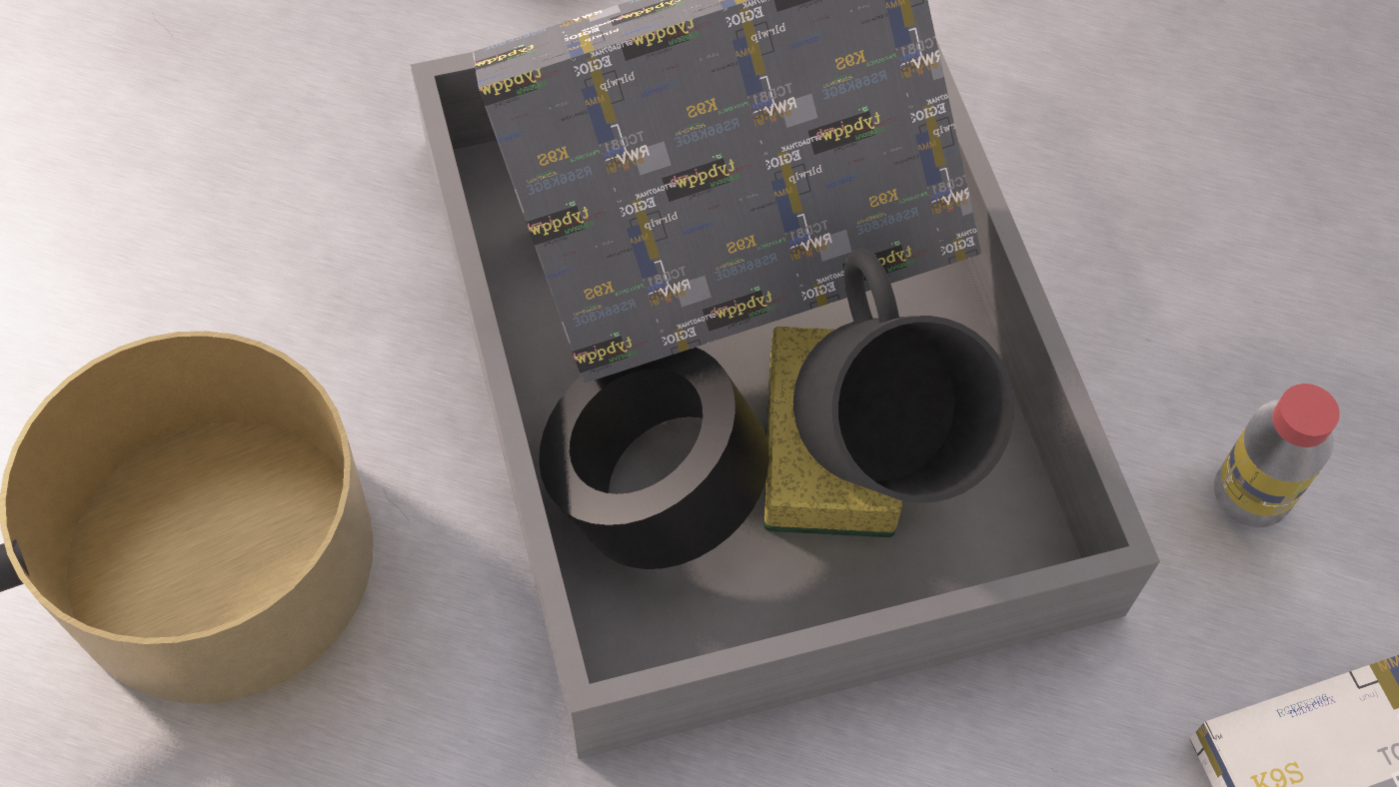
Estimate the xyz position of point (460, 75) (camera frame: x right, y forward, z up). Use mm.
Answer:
(-138, 1017, 184)

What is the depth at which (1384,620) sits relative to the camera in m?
0.942

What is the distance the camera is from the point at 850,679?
0.907m

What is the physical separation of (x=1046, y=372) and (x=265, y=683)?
0.440 metres

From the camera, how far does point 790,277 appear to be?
2.991 feet

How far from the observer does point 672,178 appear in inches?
34.47

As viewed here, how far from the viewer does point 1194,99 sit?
1106 millimetres

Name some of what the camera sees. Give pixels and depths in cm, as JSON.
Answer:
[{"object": "box", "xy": [724, 163], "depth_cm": 87.6}]

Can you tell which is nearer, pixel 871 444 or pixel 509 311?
pixel 871 444

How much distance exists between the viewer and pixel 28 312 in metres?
1.019

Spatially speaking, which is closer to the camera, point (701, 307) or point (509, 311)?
point (701, 307)

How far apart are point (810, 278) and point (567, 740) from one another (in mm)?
269

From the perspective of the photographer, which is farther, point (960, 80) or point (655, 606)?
point (960, 80)

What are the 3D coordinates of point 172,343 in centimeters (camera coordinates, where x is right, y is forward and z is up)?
(-27.1, 90.7, 2.6)

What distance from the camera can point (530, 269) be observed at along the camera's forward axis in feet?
3.395

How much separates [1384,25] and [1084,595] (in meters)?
0.487

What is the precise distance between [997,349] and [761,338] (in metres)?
0.135

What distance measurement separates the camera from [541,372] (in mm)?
1002
